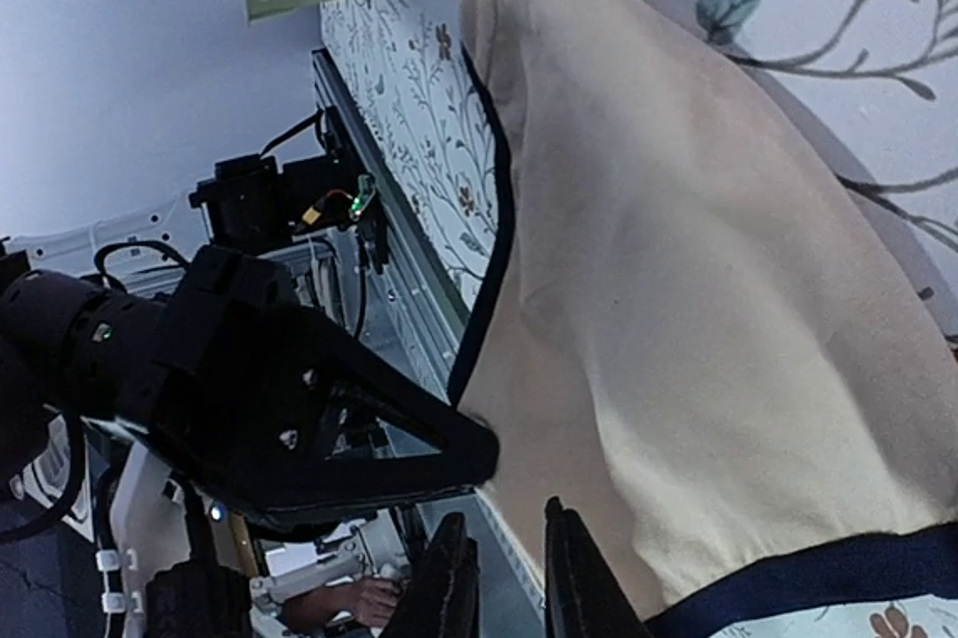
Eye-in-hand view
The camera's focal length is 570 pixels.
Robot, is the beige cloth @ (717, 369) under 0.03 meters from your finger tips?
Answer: no
